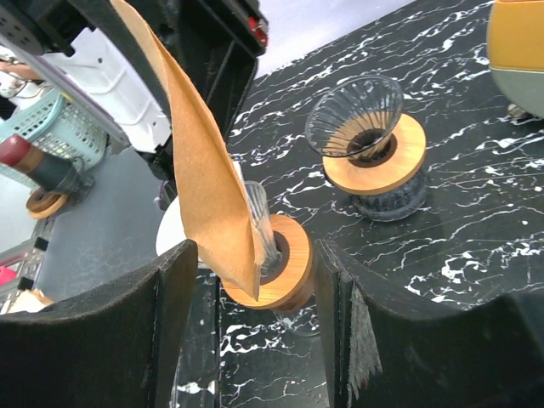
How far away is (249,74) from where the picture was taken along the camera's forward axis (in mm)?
209

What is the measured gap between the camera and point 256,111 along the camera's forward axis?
72.6 cm

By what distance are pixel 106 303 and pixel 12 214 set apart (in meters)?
1.236

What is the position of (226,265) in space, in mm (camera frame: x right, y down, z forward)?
(-25, 32, 183)

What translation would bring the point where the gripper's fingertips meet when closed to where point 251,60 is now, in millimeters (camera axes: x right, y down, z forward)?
(-5, -108, 58)

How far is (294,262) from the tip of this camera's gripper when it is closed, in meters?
0.175

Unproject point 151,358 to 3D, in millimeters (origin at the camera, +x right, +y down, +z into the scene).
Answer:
(-32, 40, 88)

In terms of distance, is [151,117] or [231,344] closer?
[231,344]

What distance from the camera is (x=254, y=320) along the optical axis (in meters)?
0.467

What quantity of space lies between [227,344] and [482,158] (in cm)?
43.1

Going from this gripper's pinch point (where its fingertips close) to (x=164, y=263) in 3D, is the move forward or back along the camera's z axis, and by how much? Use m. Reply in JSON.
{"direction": "back", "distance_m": 0.042}

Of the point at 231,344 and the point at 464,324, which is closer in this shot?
the point at 464,324

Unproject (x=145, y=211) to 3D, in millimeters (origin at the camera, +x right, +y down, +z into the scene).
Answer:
(-273, 9, 718)

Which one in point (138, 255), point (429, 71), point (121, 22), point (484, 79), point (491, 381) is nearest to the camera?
point (491, 381)

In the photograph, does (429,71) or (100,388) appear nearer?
(100,388)

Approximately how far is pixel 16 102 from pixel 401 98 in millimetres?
1510

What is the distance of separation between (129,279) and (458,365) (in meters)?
0.083

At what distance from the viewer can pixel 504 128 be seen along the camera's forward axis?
45.3 centimetres

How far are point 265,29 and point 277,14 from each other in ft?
2.038

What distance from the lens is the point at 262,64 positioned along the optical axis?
814mm

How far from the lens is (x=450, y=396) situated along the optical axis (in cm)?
4.8

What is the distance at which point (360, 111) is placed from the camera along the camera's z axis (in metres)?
0.398

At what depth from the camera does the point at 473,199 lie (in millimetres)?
422

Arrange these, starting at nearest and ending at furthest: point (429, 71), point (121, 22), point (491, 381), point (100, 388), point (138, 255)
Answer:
point (491, 381) → point (100, 388) → point (121, 22) → point (429, 71) → point (138, 255)

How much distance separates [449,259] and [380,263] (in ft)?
0.264

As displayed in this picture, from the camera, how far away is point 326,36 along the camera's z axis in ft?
2.482

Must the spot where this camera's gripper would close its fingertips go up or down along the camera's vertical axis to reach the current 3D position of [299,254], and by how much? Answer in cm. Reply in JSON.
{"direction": "down", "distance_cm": 2.9}
